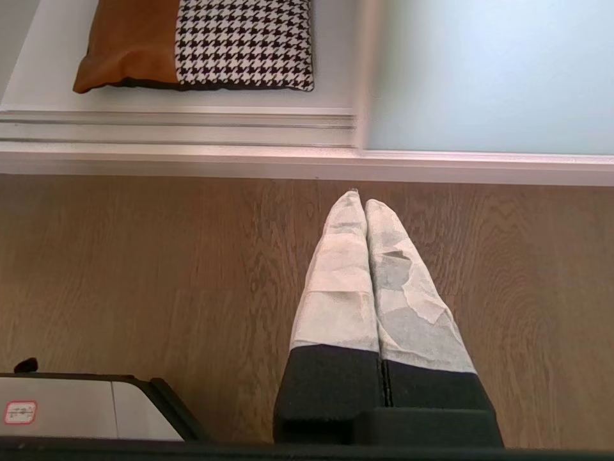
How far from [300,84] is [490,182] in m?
0.40

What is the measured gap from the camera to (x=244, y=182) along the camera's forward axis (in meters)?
0.80

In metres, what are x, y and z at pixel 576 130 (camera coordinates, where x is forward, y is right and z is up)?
(0.637, 0.433, 0.161)

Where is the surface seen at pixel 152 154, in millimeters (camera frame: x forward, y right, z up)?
(762, -281, 139)

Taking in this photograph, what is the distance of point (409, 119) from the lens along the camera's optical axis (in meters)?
0.66

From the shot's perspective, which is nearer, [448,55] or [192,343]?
[448,55]

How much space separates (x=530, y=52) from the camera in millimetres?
535

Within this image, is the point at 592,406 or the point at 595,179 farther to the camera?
the point at 595,179

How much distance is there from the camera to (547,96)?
0.60m

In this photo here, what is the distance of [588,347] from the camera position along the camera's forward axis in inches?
26.28

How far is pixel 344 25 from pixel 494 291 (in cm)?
58.5

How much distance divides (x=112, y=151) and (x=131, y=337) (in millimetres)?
336

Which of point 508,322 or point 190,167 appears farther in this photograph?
point 190,167

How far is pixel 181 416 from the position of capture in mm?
450

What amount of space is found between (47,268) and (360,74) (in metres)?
0.65

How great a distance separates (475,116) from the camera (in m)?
0.65

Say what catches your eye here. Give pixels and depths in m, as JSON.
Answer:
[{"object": "cushion", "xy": [201, 44], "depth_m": 0.701}, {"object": "metal door track", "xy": [167, 121], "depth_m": 0.777}]

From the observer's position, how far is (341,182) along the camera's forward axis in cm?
79.3
